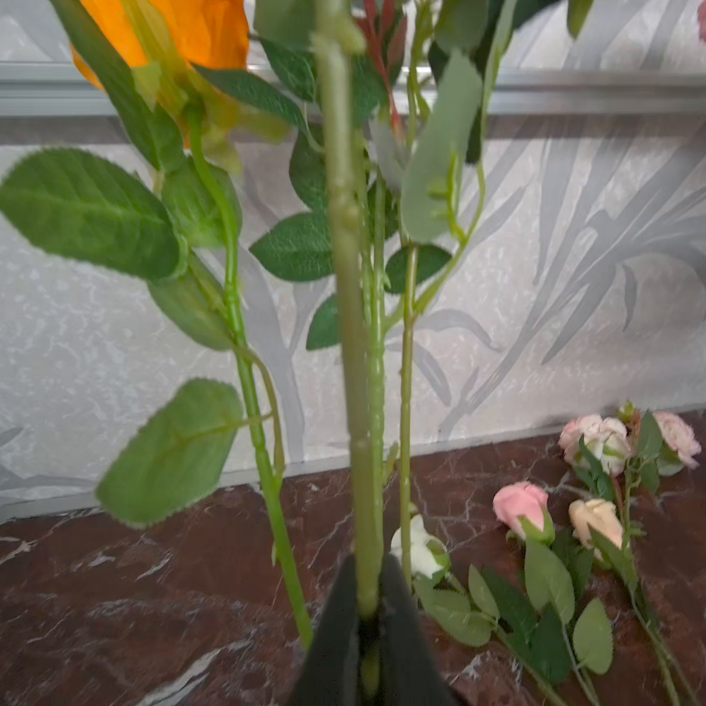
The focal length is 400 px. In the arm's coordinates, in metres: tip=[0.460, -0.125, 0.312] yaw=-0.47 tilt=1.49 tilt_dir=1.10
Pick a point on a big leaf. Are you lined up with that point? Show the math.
Big leaf: pixel (80, 207)
Spot straight below the gripper: (367, 580)
Gap right in the picture ≈ -0.071 m
Gap up in the picture ≈ 0.046 m
Picture right, in the arm's axes = (cos(yaw), sin(yaw)) = (cos(-0.47), sin(-0.47)) = (0.892, -0.453)
Picture up, in the arm's axes = (-sin(yaw), cos(yaw)) = (0.453, 0.892)
Move = gap right × picture right + gap up × picture up = -0.071 × (0.892, -0.453) + 0.046 × (0.453, 0.892) = (-0.042, 0.073) m
New position = tip + move = (0.460, -0.125) + (-0.042, 0.073) = (0.418, -0.052) m
Length of the move = √((-0.042)² + 0.073²) = 0.084 m
Lined up (within 0.02 m)? 0.084 ≥ 0.02, so no
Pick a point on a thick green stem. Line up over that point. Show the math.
Thick green stem: pixel (193, 128)
Spot straight below the gripper: (367, 580)
Gap right in the picture ≈ -0.064 m
Gap up in the picture ≈ 0.110 m
Picture right, in the arm's axes = (cos(yaw), sin(yaw)) = (cos(-0.47), sin(-0.47)) = (0.892, -0.453)
Picture up, in the arm's axes = (-sin(yaw), cos(yaw)) = (0.453, 0.892)
Move = gap right × picture right + gap up × picture up = -0.064 × (0.892, -0.453) + 0.110 × (0.453, 0.892) = (-0.007, 0.127) m
New position = tip + move = (0.460, -0.125) + (-0.007, 0.127) = (0.453, 0.002) m
Length of the move = √((-0.007)² + 0.127²) = 0.127 m
Lined up before the move (within 0.02 m)? 0.127 ≥ 0.02, so no
